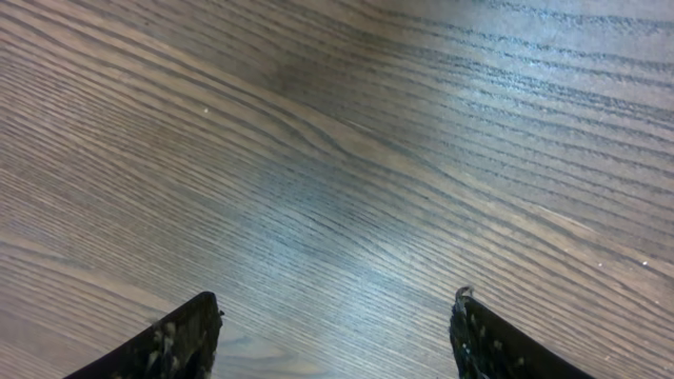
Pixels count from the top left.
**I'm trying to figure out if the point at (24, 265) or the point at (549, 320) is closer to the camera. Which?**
point at (549, 320)

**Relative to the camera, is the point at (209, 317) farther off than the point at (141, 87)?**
No.

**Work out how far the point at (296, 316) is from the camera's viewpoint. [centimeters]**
21.7

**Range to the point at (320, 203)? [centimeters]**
18.4

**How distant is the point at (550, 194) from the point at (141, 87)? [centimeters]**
20.9

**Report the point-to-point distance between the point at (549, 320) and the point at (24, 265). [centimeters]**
34.3

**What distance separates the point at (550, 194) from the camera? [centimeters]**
16.2

